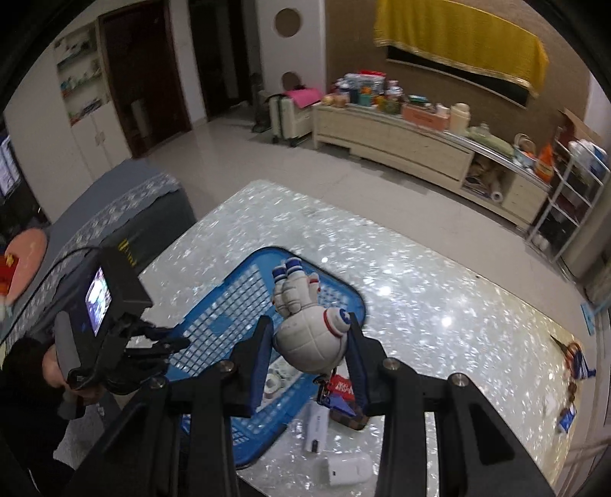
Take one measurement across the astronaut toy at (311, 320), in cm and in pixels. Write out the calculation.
True size ≈ 5.1 cm
Endpoints: (310, 274), (313, 374)
Size in the image = sqrt((313 - 310)^2 + (374 - 274)^2) = 100 px
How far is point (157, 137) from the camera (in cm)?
262.7
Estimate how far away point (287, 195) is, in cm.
65.0
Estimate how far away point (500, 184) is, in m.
1.244
